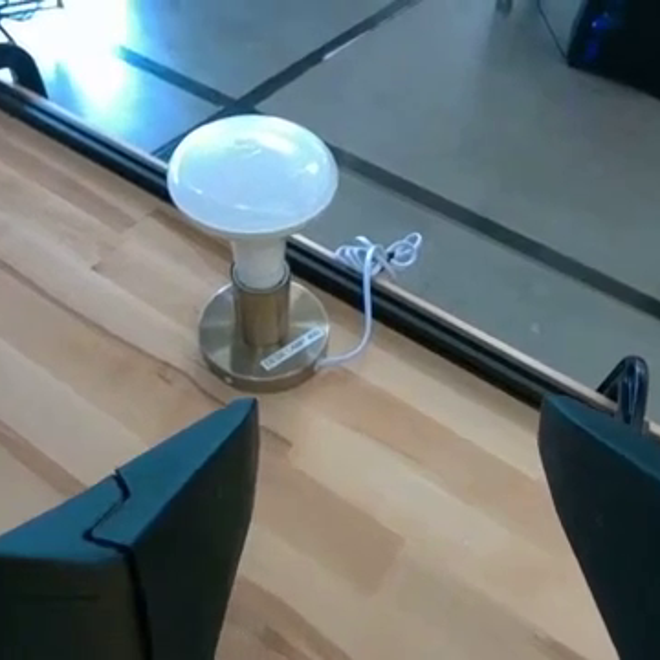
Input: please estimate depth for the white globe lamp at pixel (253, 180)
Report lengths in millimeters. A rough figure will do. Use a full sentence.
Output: Along the camera's viewing axis, the white globe lamp at pixel (253, 180) is 322 mm out.
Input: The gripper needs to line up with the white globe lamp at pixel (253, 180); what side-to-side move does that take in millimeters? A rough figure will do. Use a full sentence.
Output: Centering the tool tip on the white globe lamp at pixel (253, 180) calls for a sideways translation of 67 mm left.
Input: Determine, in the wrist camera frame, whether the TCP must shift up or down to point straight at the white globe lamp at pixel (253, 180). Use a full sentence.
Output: In the gripper's camera frame, the direction toward the white globe lamp at pixel (253, 180) is up.
